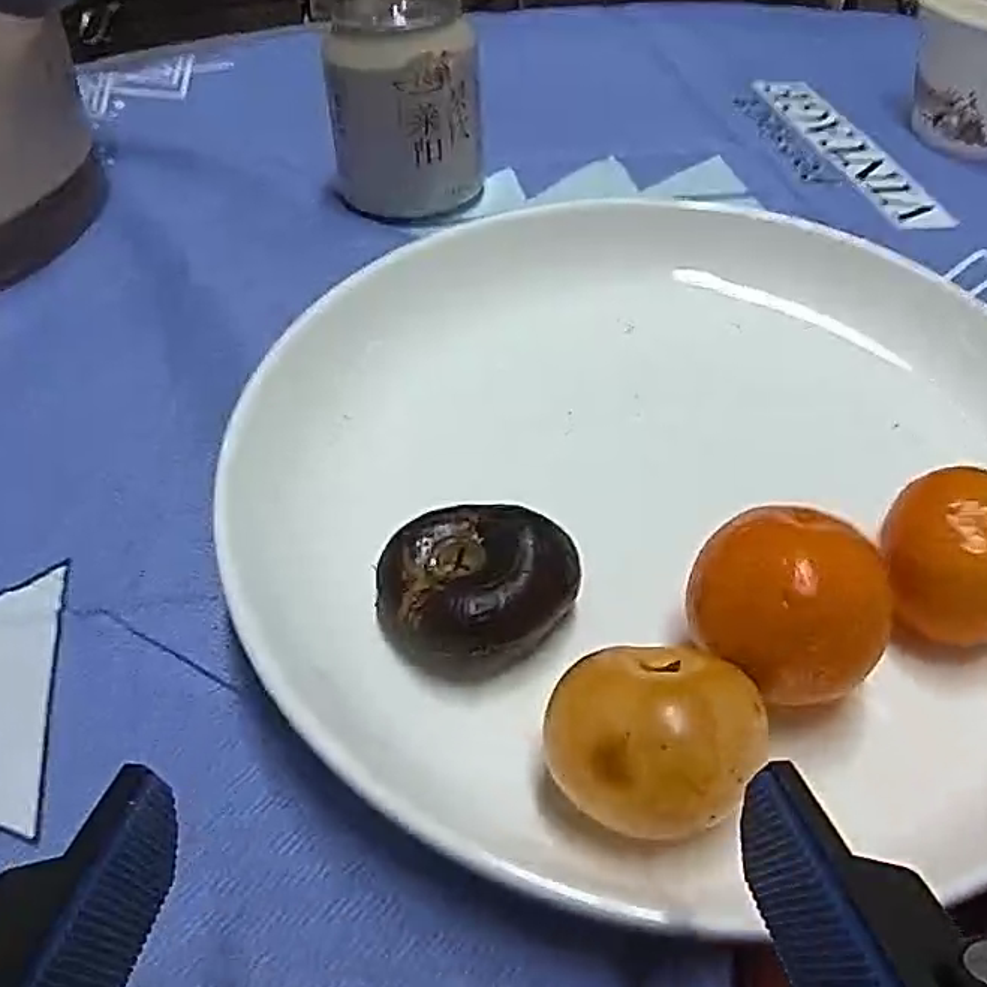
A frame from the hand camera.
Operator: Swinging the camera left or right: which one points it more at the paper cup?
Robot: Right.
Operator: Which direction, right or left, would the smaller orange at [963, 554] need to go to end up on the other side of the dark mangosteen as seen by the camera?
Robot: Left.
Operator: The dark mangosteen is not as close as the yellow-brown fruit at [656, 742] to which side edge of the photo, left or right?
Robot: Right.
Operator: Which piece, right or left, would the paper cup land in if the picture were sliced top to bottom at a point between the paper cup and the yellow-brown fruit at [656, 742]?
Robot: Right.
